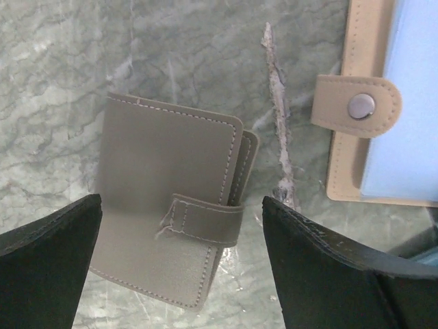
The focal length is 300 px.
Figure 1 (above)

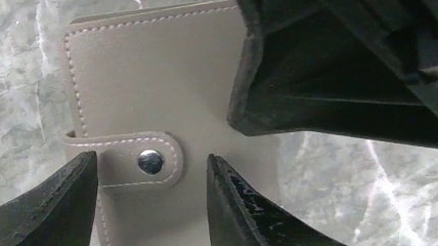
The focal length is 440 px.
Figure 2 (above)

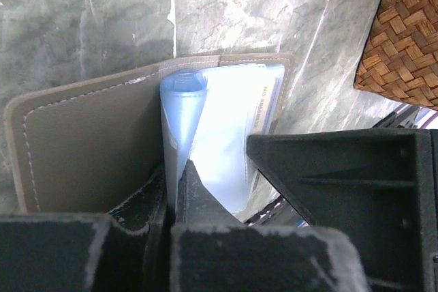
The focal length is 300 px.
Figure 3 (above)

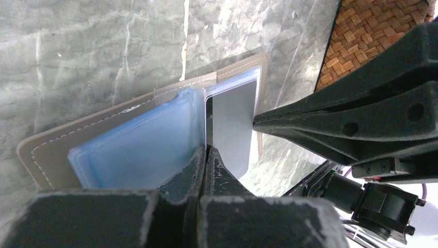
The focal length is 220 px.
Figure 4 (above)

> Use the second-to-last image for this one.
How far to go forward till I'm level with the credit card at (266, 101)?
About 47 millimetres
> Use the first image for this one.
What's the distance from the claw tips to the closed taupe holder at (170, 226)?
About 14 millimetres
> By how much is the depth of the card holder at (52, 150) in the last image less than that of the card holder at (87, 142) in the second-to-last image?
24 millimetres
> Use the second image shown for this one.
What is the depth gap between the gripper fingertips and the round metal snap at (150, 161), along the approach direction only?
About 7 millimetres
